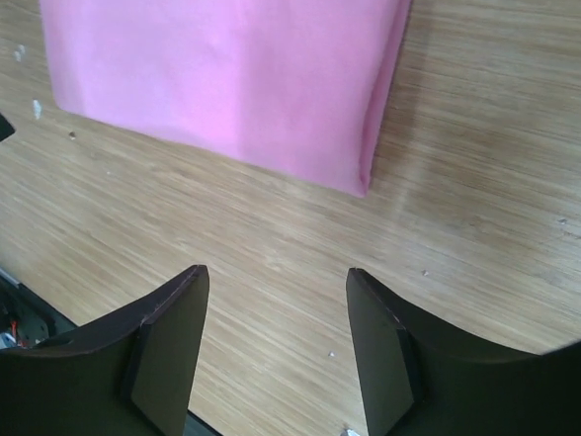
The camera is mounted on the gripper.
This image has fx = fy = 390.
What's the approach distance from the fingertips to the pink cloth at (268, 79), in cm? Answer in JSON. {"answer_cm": 7.1}
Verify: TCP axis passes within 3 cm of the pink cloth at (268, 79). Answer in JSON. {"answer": false}
